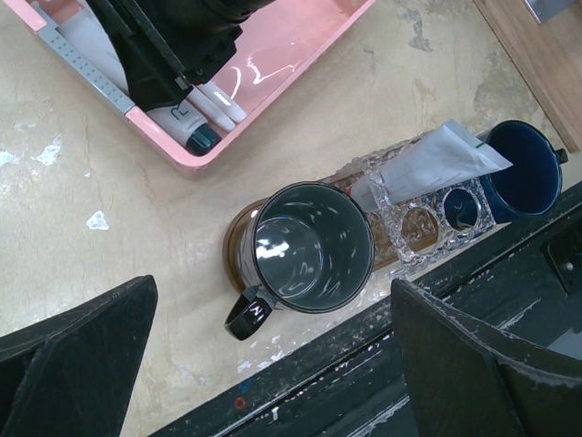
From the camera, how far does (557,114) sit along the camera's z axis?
520 millimetres

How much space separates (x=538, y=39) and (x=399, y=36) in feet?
0.712

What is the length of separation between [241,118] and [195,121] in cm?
5.3

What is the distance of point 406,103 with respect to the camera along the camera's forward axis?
18.05 inches

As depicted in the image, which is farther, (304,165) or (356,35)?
(356,35)

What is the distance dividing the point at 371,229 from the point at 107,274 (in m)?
0.221

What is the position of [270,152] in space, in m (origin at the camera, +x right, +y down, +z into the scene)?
(-0.021, -0.066, 0.395)

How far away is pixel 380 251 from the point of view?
310 mm

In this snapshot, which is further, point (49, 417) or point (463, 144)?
point (463, 144)

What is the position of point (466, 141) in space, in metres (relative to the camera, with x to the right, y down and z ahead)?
(0.105, -0.046, 0.234)

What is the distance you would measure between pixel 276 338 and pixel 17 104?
30.4 centimetres

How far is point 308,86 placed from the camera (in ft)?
1.383

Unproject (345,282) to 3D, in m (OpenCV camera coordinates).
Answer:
(0.040, 0.047, 0.289)

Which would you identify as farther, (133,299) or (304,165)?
(304,165)

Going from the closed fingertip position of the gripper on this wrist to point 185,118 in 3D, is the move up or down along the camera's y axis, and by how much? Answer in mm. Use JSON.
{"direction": "up", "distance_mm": 111}

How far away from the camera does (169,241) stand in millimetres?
350

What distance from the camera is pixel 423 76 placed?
47.3 centimetres

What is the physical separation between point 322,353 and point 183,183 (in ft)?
0.682

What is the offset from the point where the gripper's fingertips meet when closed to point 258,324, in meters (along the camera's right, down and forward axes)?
(-0.014, 0.045, 0.111)

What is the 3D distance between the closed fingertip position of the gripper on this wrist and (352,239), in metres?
0.156

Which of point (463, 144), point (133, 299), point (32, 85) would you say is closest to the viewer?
point (133, 299)

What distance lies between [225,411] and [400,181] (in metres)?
0.244

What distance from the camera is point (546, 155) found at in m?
0.363

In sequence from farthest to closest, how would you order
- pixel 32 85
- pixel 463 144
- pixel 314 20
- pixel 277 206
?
pixel 314 20, pixel 32 85, pixel 277 206, pixel 463 144

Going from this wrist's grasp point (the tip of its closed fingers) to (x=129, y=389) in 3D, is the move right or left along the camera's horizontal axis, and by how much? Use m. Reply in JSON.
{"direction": "left", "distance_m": 0.044}

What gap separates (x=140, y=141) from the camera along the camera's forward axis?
35.6cm

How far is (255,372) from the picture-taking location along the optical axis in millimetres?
353
